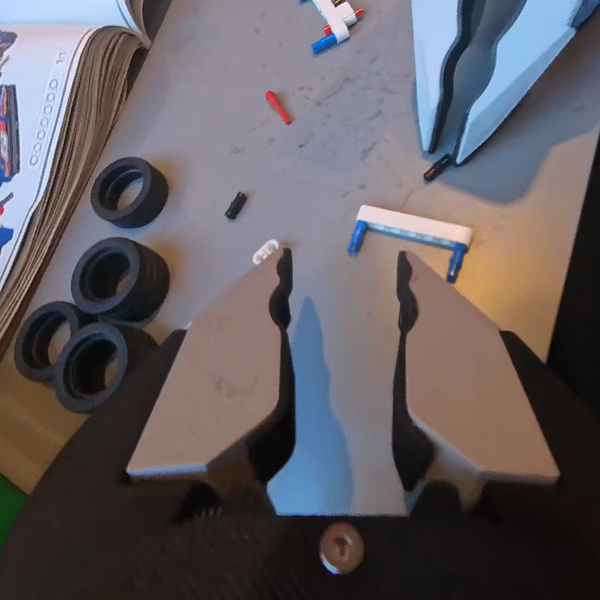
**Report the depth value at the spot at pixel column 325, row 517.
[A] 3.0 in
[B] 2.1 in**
[B] 2.1 in

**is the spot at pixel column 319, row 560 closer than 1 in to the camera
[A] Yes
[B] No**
[B] No

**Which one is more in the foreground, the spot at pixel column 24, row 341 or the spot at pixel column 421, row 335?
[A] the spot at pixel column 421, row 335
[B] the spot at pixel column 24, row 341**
[A] the spot at pixel column 421, row 335

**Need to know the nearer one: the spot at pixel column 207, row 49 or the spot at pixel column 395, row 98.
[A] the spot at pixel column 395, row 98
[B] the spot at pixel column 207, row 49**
[A] the spot at pixel column 395, row 98

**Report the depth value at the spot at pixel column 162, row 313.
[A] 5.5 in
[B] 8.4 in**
[B] 8.4 in

